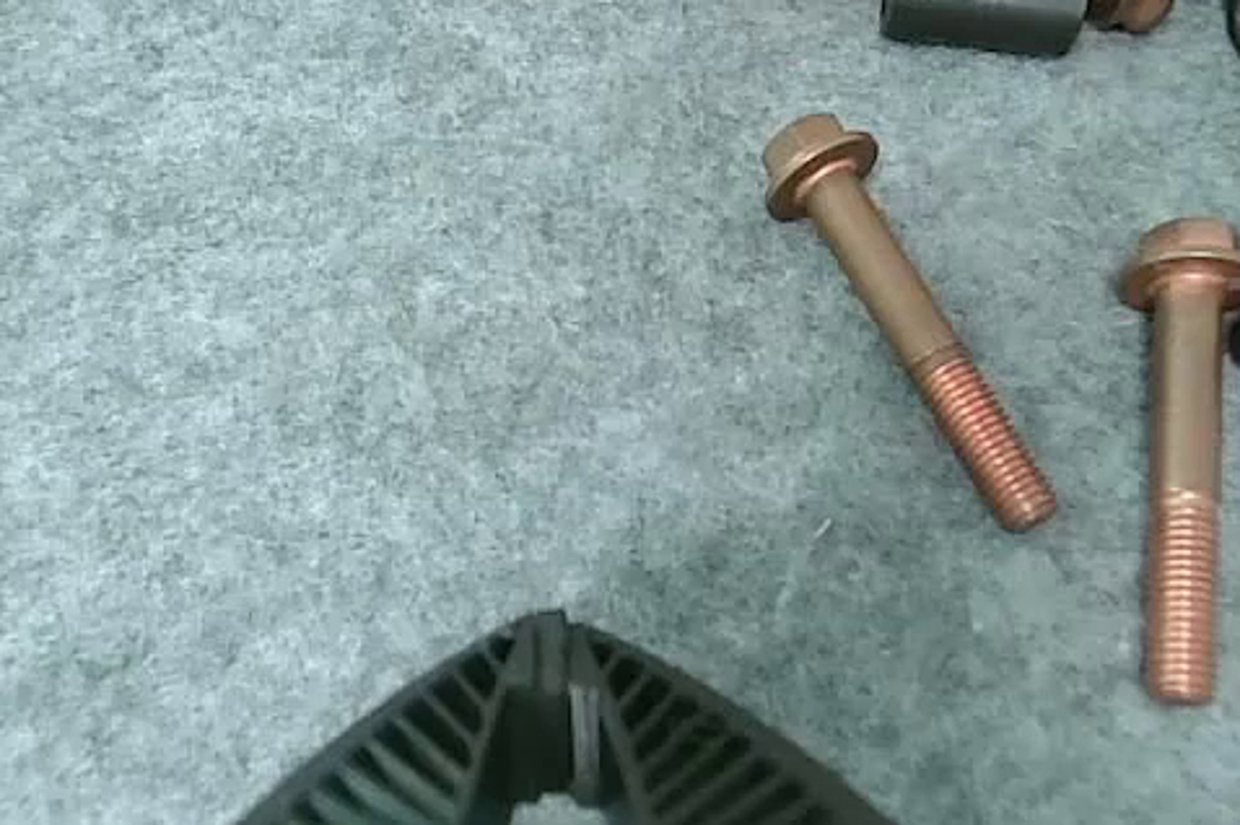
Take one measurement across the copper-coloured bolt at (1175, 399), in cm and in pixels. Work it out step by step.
Real span ~ 7.2 cm
Endpoints: (1146, 683), (1195, 218)
Apparent span = sqrt((1195 - 1146)**2 + (683 - 218)**2) = 468 px
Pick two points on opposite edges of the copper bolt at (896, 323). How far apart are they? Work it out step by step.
Real span ~ 7.0 cm
Endpoints: (794, 122), (986, 501)
Apparent span = sqrt((986 - 794)**2 + (501 - 122)**2) = 425 px
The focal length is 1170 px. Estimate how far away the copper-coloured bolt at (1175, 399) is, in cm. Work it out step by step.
Distance from the camera = focal length * real span / apparent span = 1170 * 7.2 / 468 = 18.0 cm
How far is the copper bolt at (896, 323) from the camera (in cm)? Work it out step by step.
Distance from the camera = focal length * real span / apparent span = 1170 * 7.0 / 425 = 19.3 cm
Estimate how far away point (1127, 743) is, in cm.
16.7
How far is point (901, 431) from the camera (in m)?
0.19
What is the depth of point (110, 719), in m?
0.17
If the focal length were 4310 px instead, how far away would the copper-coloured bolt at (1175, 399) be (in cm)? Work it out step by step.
Distance from the camera = focal length * real span / apparent span = 4310 * 7.2 / 468 = 66.3 cm
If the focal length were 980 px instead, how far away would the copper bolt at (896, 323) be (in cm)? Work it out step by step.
Distance from the camera = focal length * real span / apparent span = 980 * 7.0 / 425 = 16.1 cm
